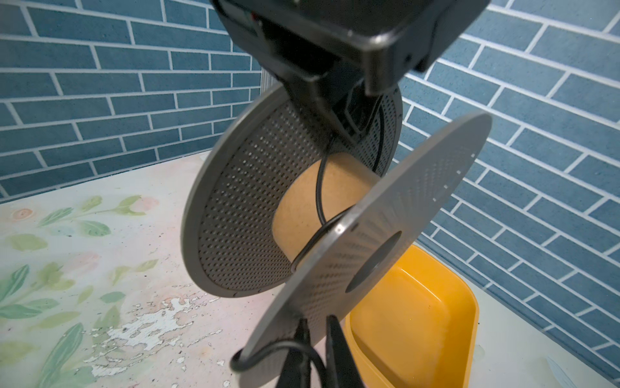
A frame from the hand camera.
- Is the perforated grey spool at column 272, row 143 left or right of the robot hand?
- left
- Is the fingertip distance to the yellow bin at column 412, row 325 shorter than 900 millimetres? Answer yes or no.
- yes
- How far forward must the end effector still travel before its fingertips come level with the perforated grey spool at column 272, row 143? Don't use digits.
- fifty-four millimetres
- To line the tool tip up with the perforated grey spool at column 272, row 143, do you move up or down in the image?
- up
